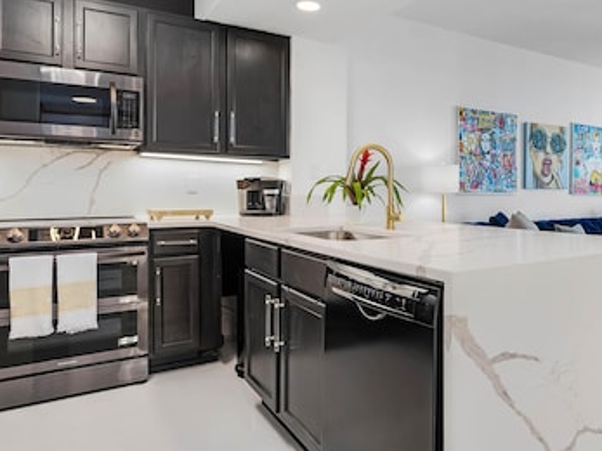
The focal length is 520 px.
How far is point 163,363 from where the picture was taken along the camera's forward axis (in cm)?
359

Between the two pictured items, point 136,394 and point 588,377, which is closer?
point 588,377

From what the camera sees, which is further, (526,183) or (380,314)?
(526,183)

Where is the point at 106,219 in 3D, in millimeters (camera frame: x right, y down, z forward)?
(-1193, -54, 3625)

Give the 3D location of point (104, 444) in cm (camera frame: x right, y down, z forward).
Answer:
(-85, 99, 266)

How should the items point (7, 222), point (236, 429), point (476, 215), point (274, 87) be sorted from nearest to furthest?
point (236, 429) → point (7, 222) → point (274, 87) → point (476, 215)

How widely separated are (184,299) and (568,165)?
15.8ft

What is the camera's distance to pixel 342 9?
3369 mm

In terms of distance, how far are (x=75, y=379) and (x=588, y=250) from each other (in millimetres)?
2874

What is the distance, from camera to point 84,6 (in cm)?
353

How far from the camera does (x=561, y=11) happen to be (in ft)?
13.9

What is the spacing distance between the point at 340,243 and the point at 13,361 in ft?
6.95

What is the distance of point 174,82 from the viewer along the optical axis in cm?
375

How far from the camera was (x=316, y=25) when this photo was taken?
12.3 feet

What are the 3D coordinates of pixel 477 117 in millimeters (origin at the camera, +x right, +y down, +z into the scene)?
(1872, -1145, 5170)

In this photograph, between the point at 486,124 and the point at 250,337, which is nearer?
the point at 250,337

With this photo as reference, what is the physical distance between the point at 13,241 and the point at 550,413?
281cm

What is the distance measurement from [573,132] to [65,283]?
5.62 m

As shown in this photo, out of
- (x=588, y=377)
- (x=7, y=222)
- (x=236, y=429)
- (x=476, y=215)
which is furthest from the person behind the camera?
(x=476, y=215)

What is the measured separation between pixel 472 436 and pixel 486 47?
496 centimetres

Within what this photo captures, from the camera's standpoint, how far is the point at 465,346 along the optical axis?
1.30 metres

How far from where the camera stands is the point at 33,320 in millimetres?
3158

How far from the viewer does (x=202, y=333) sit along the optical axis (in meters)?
3.64
